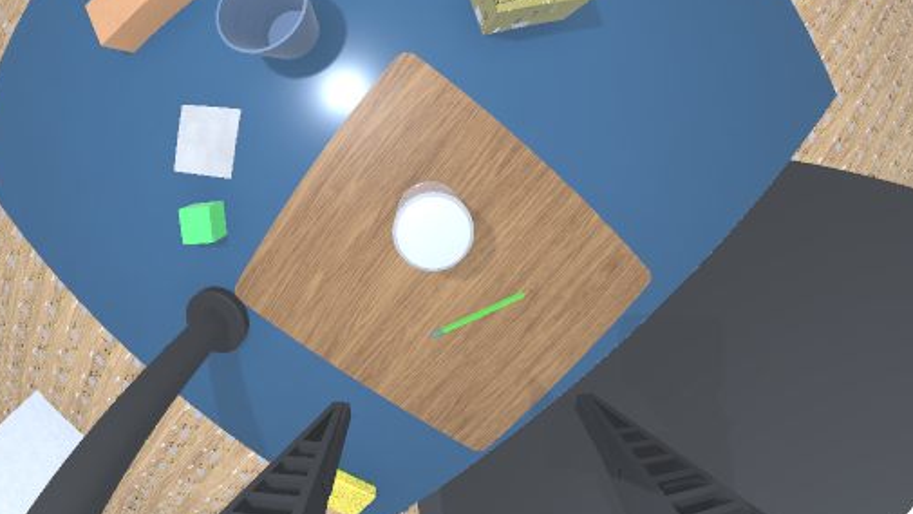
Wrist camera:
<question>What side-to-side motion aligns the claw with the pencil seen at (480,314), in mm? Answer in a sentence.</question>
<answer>To line the gripper up with the pencil seen at (480,314), it needs to move 53 millimeters to the right.</answer>
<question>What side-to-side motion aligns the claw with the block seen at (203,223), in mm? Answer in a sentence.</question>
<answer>To line the gripper up with the block seen at (203,223), it needs to move 268 millimeters to the left.</answer>
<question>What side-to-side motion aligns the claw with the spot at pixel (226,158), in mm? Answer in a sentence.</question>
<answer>To line the gripper up with the spot at pixel (226,158), it needs to move 250 millimeters to the left.</answer>
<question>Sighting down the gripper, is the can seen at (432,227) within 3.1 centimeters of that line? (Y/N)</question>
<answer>Y</answer>
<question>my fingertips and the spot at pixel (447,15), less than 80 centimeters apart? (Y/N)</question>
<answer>Y</answer>
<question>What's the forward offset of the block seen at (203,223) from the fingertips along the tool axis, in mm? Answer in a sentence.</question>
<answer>Counting only the direction the gripper points, the block seen at (203,223) is ahead of the jaw tips by 320 millimeters.</answer>
